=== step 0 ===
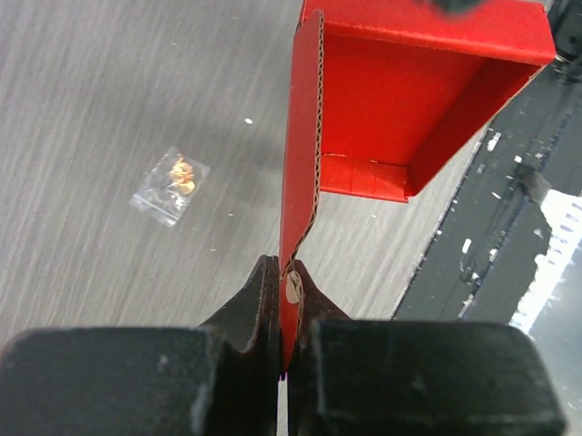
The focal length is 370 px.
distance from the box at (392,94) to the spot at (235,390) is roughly 6 inches
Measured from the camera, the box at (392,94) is 7 inches away.
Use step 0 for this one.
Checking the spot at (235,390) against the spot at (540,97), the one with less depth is the spot at (235,390).
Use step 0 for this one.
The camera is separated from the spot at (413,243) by 13 inches.
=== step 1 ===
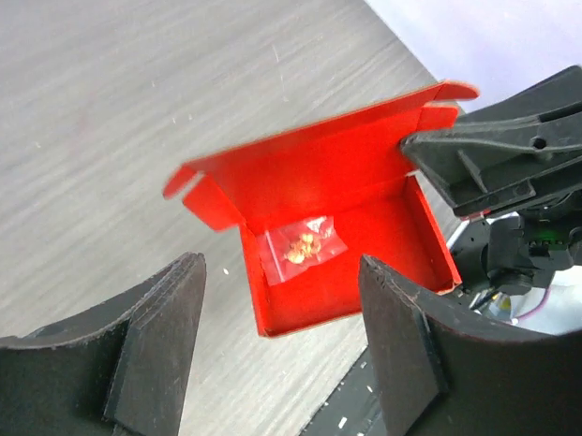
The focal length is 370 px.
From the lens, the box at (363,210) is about 11 inches away.
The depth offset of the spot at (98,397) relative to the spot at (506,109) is -6 inches.
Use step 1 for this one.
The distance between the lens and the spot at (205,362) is 16 inches.
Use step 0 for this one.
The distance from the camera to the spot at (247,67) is 12 inches.
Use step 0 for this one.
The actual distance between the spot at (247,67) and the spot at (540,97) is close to 10 inches.
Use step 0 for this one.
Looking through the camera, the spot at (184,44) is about 12 inches away.
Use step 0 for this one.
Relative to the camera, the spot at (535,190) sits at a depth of 13 inches.
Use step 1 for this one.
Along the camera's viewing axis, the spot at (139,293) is 4 inches out.
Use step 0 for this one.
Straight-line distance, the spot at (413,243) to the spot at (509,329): 12 inches.
